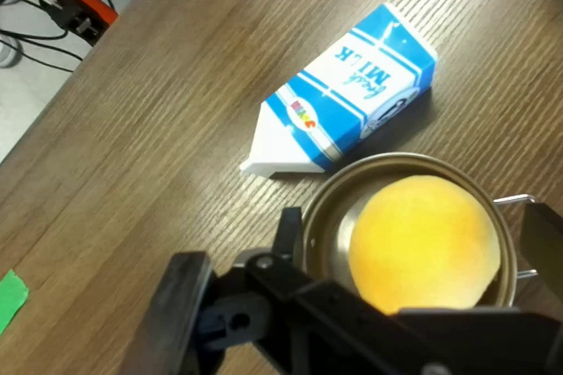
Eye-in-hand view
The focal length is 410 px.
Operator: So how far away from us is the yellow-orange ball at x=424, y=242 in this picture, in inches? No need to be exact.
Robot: It's about 6 in away.
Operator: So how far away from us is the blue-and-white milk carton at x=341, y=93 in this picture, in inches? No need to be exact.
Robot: It's about 7 in away.
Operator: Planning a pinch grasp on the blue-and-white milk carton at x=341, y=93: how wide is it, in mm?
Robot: 44 mm wide.
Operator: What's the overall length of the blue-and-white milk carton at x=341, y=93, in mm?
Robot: I'd guess 103 mm.
